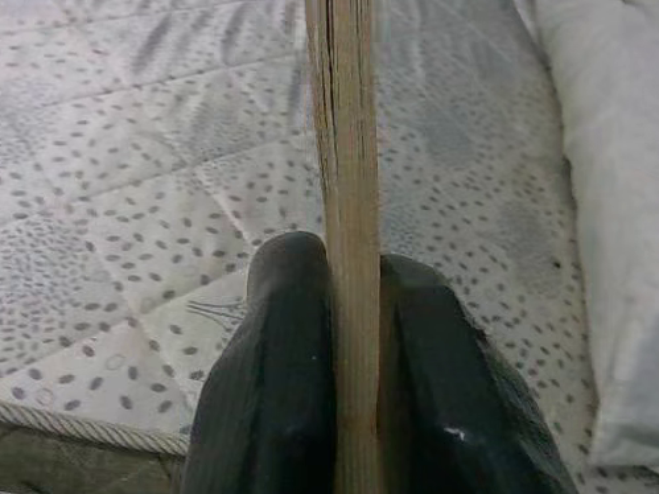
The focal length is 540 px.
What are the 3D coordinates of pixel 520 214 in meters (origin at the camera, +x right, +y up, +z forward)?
(0.187, 0.032, 0.533)

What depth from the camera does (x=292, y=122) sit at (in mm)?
508

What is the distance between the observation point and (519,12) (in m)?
0.815

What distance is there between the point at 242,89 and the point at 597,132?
13.37 inches

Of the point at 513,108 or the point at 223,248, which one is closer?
the point at 223,248

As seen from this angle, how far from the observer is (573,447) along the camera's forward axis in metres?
0.393

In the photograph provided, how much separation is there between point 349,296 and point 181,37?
52.7 centimetres

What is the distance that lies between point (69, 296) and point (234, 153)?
0.184 metres

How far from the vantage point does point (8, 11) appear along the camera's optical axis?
48.0cm

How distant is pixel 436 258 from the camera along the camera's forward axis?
1.510 feet

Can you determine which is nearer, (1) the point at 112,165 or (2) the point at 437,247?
(1) the point at 112,165

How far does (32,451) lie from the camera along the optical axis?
0.307 metres

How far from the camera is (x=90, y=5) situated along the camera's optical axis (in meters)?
0.517

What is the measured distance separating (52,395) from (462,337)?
0.313m

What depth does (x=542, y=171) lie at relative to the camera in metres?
0.593

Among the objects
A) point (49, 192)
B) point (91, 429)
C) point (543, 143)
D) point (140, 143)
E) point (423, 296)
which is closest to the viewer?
point (423, 296)

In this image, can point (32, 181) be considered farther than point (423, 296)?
Yes

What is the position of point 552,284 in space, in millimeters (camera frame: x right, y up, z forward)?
(199, -34, 490)

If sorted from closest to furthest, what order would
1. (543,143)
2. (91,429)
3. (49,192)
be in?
(91,429)
(49,192)
(543,143)

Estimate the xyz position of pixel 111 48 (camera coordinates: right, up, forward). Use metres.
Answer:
(-0.204, 0.186, 0.490)

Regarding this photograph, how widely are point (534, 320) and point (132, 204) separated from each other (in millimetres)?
336

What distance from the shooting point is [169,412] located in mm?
324

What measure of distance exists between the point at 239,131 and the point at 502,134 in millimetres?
305
